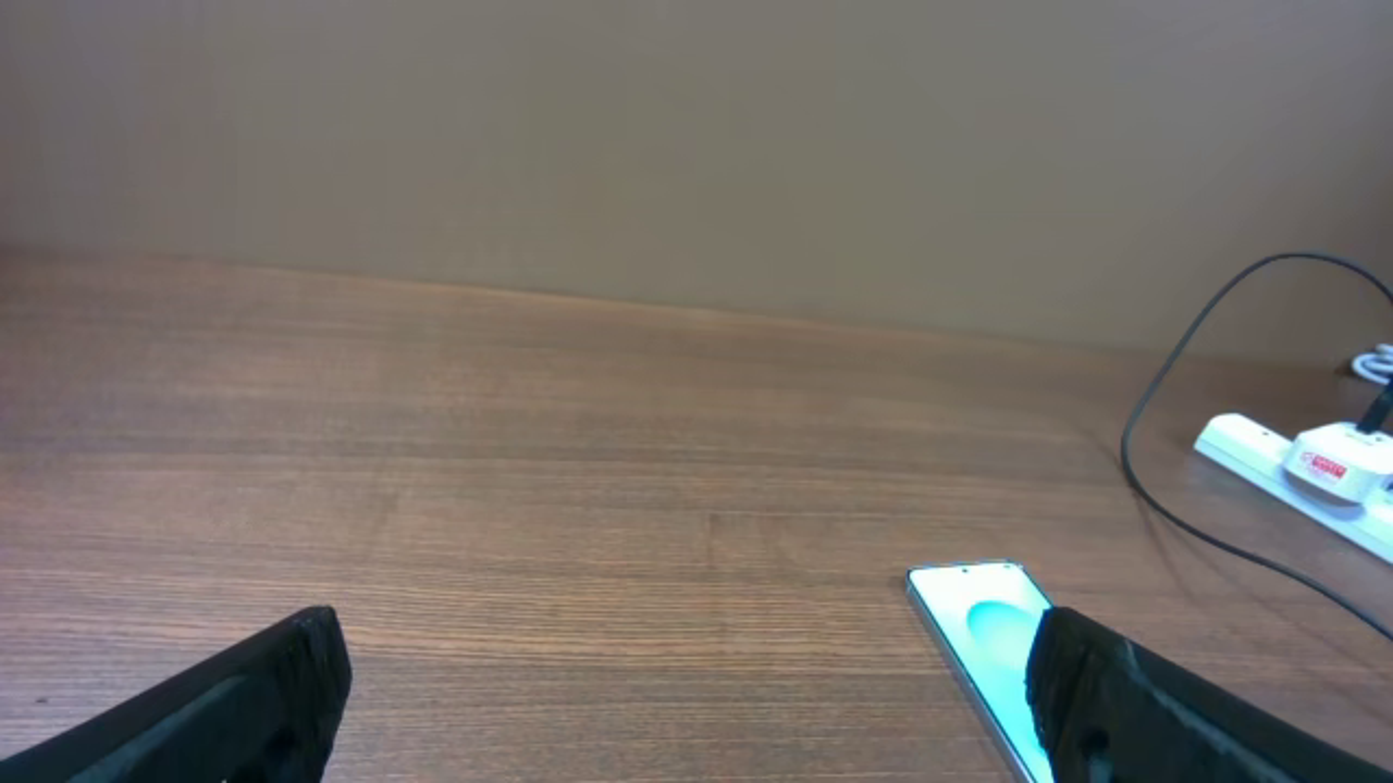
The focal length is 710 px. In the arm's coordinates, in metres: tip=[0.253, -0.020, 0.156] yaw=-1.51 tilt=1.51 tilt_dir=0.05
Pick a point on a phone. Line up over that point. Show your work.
Phone: pixel (980, 601)
Spot straight below the gripper: below the picture
Gap right in the picture ≈ 0.168 m
Gap up in the picture ≈ 0.187 m
Picture right, in the arm's axes = (cos(yaw), sin(yaw)) = (cos(-1.51), sin(-1.51)) = (0.061, -0.998)
Picture up, in the arm's axes = (-sin(yaw), cos(yaw)) = (0.998, 0.061)
Move = gap right · picture right + gap up · picture up = 0.168 · (0.061, -0.998) + 0.187 · (0.998, 0.061) = (0.197, -0.156) m
New position = tip + move = (0.253, -0.020) + (0.197, -0.156) = (0.450, -0.176) m
Distance to move = √(0.197² + (-0.156)²) = 0.251 m
Already lined up (within 0.02 m)? 0.251 ≥ 0.02, so no
